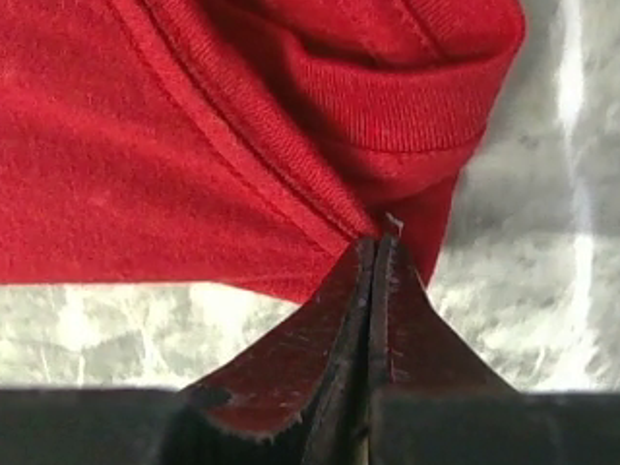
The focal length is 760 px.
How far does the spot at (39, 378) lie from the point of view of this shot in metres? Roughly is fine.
0.22

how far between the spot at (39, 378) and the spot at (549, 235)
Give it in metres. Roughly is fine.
0.14

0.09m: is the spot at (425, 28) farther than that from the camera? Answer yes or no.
Yes

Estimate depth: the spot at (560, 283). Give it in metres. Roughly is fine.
0.16

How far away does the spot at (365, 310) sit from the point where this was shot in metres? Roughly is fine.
0.11

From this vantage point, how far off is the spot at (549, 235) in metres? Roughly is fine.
0.16

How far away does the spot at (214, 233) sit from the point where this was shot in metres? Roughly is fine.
0.17

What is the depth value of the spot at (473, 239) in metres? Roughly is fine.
0.16

